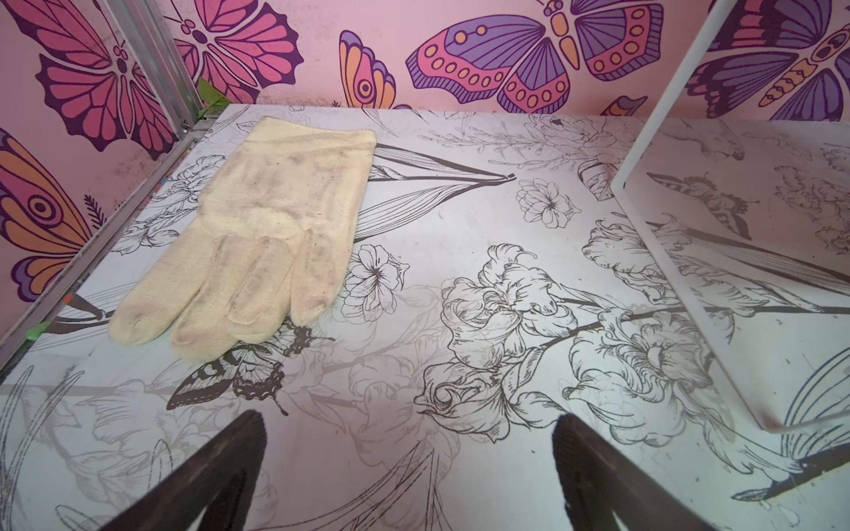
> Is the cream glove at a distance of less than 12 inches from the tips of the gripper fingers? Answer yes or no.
yes
